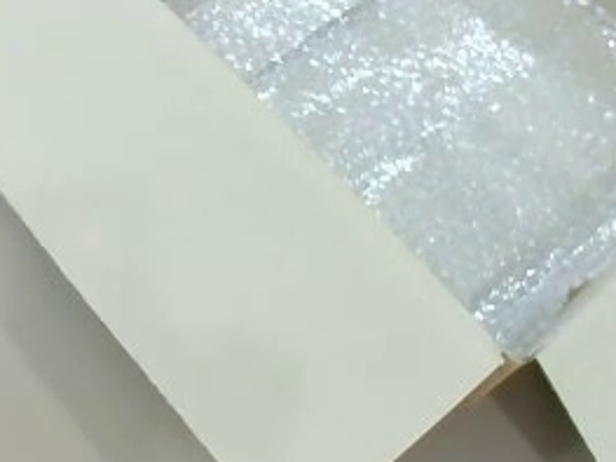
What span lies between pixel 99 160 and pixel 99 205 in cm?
2.3

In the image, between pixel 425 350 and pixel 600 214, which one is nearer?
pixel 425 350

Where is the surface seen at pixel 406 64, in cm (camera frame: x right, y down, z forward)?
(6.2, -10.3, 51.8)

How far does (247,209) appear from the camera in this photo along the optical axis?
15.17 inches

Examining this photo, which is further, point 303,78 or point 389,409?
point 303,78

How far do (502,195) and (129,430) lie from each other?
0.814 ft

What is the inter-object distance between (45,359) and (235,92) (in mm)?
179

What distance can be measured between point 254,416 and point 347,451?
4.5 centimetres

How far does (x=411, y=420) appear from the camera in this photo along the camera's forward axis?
0.352m

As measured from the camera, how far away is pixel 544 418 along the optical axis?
1.459 ft

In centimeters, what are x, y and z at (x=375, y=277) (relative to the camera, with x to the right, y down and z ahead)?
(3.0, 2.0, 36.7)

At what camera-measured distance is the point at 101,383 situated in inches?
17.26

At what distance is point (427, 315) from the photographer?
35.8cm

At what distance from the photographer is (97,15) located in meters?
0.421

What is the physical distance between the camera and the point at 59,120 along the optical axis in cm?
41.6

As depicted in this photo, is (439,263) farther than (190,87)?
Yes

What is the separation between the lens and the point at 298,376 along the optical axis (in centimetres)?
36.7
